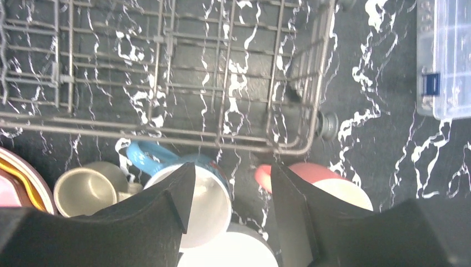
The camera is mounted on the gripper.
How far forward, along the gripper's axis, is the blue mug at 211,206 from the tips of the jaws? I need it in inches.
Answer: The blue mug at 211,206 is 1.1 in ahead.
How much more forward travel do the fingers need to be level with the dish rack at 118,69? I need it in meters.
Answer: Something like 0.169 m.
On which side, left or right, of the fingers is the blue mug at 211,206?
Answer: Left, as far as I can tell.
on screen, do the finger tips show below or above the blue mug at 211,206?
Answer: In the 2D image, the finger tips are above the blue mug at 211,206.
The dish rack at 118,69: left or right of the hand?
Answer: Should be left.
